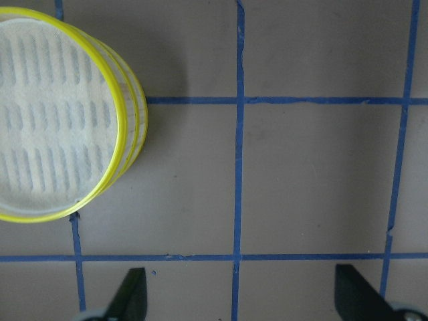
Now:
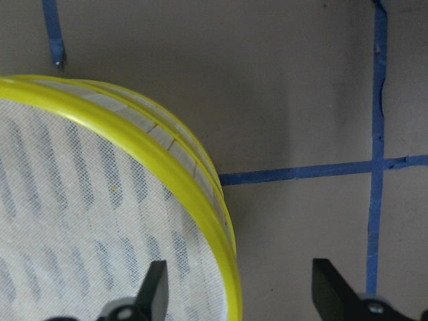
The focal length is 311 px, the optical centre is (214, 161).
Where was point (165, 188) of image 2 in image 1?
[100, 75]
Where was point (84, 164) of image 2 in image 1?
[63, 60]
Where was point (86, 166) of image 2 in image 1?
[63, 62]
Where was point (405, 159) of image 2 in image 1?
[256, 98]
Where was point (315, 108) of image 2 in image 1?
[203, 61]
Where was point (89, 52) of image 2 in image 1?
[76, 18]
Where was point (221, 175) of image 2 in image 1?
[146, 96]
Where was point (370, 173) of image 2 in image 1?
[236, 105]
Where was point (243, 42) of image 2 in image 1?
[162, 19]
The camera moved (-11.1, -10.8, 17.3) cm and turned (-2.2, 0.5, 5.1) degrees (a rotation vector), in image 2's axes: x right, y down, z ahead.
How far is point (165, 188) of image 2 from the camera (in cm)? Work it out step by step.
In image 1: (100, 75)
Lens distortion: small
Corrected for the turn = (100, 75) rotated by (2.2, -0.5, -5.1) degrees = (88, 73)
Shift in y = 73 - 188 = -115 px
Pixels from centre = 73 - 161 = -88 px
Depth = (focal length · move down - pixels from centre · move ahead) / shift = (311 · (-10.8) - (-88) · 17.3) / (-115) = (-3358.8 - (-1522.4)) / (-115) = -1836.4 / (-115) = 16.0 cm
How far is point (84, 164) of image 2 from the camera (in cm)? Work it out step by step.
In image 1: (63, 60)
Lens distortion: small
Corrected for the turn = (63, 60) rotated by (2.2, -0.5, -5.1) degrees = (49, 60)
Shift in y = 60 - 164 = -104 px
Pixels from centre = 60 - 161 = -101 px
Depth = (focal length · move down - pixels from centre · move ahead) / shift = (311 · (-10.8) - (-101) · 17.3) / (-104) = (-3358.8 - (-1747.3)) / (-104) = -1611.5 / (-104) = 15.5 cm
